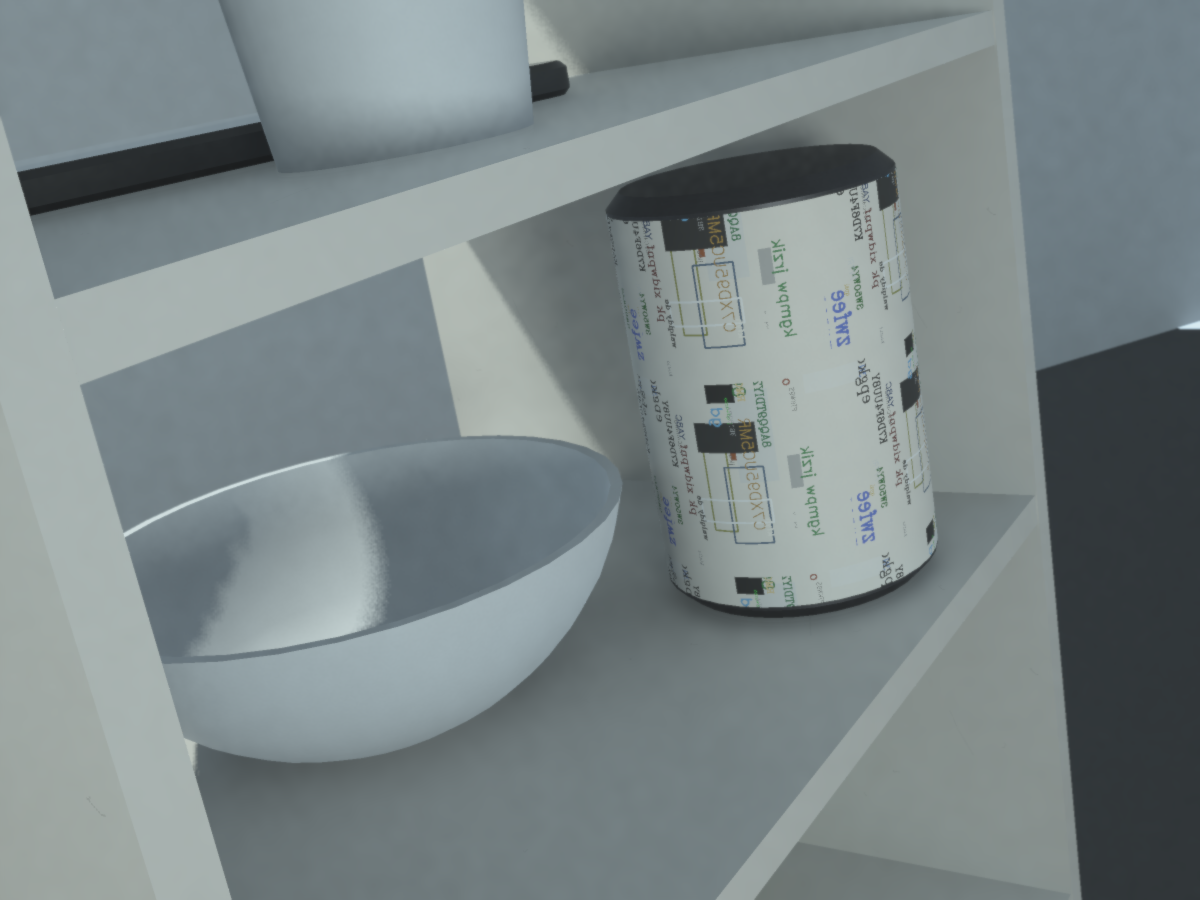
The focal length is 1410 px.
Is the bowl at 367,573 more remote from the camera than the can at 778,377? Write 1 for yes and 0 for no.
Answer: 1
How far from the camera would you say the surface at 1010,895 is? Measure in centimeters.
Answer: 45
What's the distance to the surface at 589,489 from the camera position? Measure in centimeters.
Answer: 37
Now determine: the surface at 1149,789 or the surface at 1057,269, which is farther from the camera?
Answer: surface at 1057,269
